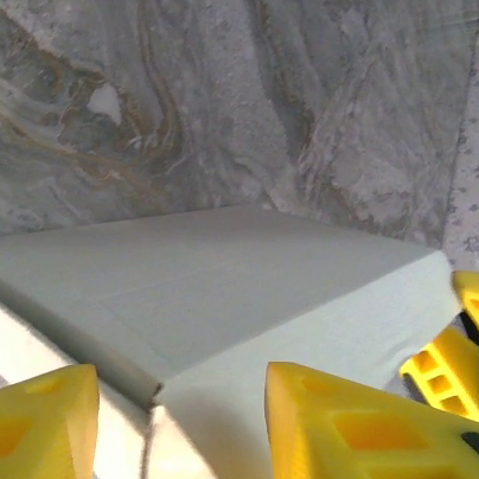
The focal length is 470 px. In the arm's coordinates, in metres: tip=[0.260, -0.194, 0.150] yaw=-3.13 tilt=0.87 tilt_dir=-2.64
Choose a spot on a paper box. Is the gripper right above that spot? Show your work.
Paper box: at (181, 302)
Spot straight below the gripper: (118, 362)
Offset right in the image ≈ 0.035 m
Offset up in the image ≈ 0.005 m
Image right, in the arm's axes = (cos(yaw), sin(yaw)) = (cos(-3.13), sin(-3.13)) = (-1.000, -0.012)
Image up, in the arm's axes = (-sin(yaw), cos(yaw)) = (0.012, -1.000)
Move = offset right × image right + offset up × image up = 0.035 × (-1.000, -0.012) + 0.005 × (0.012, -1.000) = (-0.035, -0.005) m
New position = tip + move = (0.260, -0.194) + (-0.035, -0.005) = (0.225, -0.199) m
Distance to move = √((-0.035)² + (-0.005)²) = 0.035 m
Lined up (within 0.02 m)? 0.035 ≥ 0.02, so no
